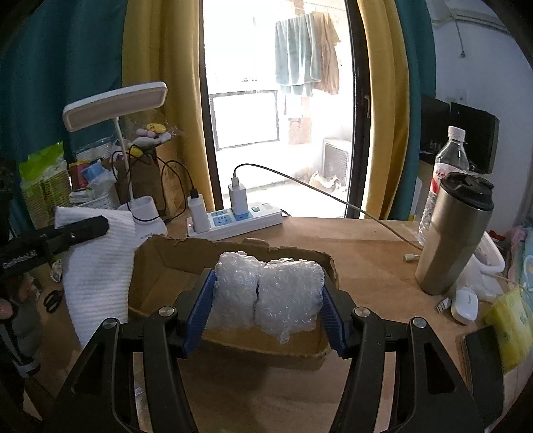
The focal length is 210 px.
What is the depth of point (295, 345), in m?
0.195
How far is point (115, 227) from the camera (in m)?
0.164
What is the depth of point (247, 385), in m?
0.159
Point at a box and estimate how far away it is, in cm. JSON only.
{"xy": [167, 268], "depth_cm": 30.7}
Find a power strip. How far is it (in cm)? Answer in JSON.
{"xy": [262, 215], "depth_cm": 40.0}
